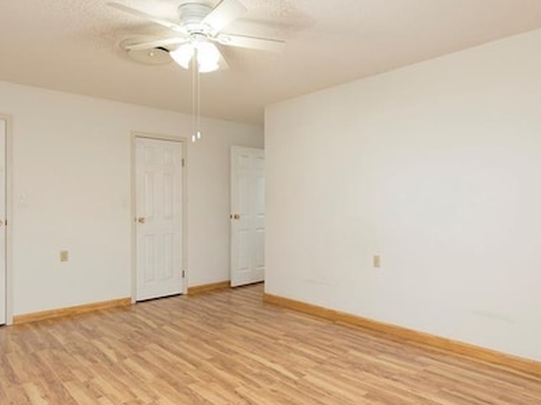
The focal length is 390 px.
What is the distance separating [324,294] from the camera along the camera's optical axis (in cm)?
425

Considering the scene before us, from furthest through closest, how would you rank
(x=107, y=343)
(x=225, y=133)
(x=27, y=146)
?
(x=225, y=133), (x=27, y=146), (x=107, y=343)

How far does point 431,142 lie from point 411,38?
0.89 m

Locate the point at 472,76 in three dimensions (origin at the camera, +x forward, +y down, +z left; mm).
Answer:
(2995, -1018, -1639)

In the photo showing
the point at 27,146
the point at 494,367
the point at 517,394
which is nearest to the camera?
the point at 517,394

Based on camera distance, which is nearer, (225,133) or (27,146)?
(27,146)

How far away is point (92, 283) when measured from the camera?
4.82 m

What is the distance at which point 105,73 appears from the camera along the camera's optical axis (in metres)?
3.93

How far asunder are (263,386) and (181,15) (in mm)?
2460

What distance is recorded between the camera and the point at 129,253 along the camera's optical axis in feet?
16.7

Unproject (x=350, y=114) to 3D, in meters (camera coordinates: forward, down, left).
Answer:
(3.98, -0.91, -0.85)

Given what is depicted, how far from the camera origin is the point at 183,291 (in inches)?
215

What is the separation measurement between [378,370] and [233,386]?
1061mm

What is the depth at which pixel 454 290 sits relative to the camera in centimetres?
308

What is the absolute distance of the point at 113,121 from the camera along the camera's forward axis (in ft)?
16.4

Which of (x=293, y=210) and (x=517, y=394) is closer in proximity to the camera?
(x=517, y=394)

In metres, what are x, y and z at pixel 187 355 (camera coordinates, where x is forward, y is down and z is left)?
(3.26, 1.26, 0.66)

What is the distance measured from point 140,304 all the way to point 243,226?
178cm

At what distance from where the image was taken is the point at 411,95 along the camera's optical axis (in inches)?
135

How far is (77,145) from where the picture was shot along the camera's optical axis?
4.75 meters

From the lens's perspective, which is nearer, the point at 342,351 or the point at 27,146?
the point at 342,351

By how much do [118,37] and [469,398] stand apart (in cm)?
351

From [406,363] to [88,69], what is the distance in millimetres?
3797
